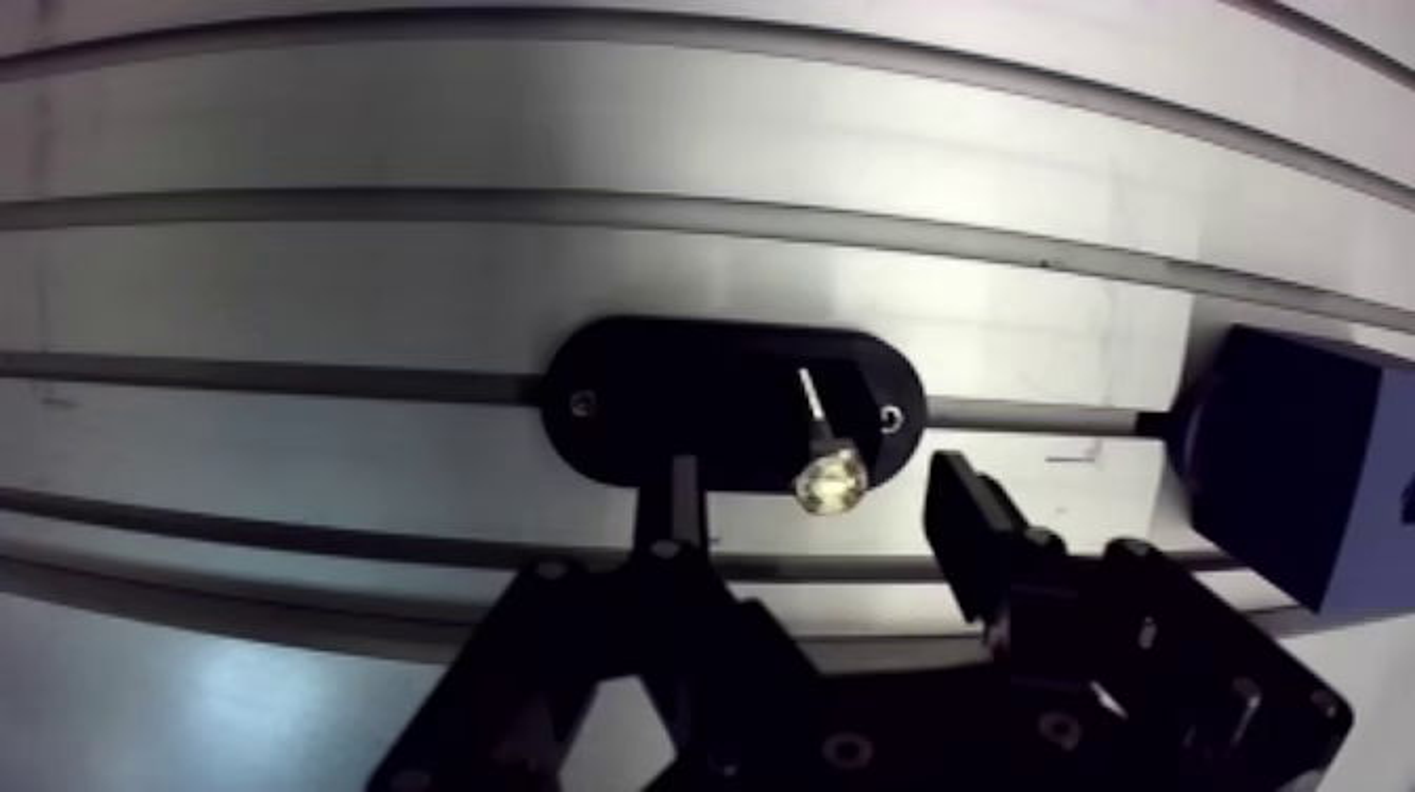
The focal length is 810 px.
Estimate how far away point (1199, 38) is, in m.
0.200
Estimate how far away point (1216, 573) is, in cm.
24.6
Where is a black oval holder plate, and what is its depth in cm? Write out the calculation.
Pixel: (666, 388)
Edge pixels: (539, 396), (924, 416)
Size in the image = sqrt((924 - 539)^2 + (416 - 396)^2) = 386 px
True size: about 10.4 cm
Depth = focal length * true size / size in the image = 810 * 10.4 / 386 = 21.8 cm
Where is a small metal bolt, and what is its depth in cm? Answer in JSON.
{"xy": [891, 416], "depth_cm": 21.7}
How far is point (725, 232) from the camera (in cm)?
21.4
